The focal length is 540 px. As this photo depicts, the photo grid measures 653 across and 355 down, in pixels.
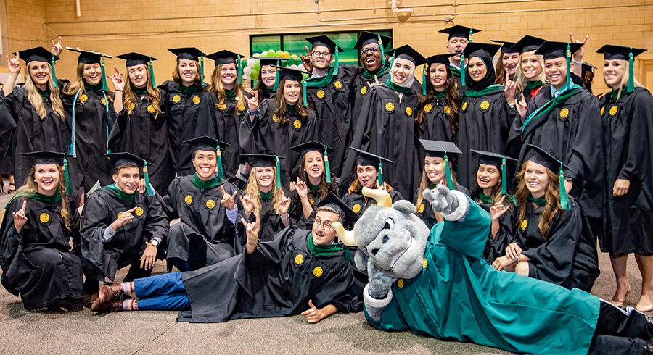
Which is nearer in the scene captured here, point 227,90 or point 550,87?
point 550,87

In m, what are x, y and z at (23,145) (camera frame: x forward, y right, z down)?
(5.13, -2.87, -0.30)

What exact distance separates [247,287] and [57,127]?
2.87 m

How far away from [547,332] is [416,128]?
245 centimetres

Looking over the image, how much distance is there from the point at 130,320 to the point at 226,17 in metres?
10.2

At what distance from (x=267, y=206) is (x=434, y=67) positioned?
76.0 inches

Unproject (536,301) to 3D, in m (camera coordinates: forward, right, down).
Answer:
(2.97, 1.15, 0.68)

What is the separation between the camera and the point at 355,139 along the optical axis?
509 cm

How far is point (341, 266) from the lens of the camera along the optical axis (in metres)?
3.73

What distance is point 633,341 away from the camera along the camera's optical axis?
110 inches

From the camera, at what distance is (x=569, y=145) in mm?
3998

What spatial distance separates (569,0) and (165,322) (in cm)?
1062

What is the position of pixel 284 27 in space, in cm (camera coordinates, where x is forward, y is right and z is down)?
(1246, -96, -344)

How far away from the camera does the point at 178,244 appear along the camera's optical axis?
4.12 metres

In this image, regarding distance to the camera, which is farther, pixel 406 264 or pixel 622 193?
pixel 622 193

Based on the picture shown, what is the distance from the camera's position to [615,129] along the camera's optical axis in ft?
13.1

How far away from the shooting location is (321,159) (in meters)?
4.52

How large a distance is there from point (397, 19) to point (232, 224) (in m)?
8.84

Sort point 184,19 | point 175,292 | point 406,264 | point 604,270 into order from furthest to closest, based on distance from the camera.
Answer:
point 184,19 → point 604,270 → point 175,292 → point 406,264

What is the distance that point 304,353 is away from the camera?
123 inches

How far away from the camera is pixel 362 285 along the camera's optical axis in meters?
3.75

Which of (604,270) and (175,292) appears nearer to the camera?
(175,292)

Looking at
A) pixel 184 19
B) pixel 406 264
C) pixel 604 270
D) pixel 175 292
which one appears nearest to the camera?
pixel 406 264
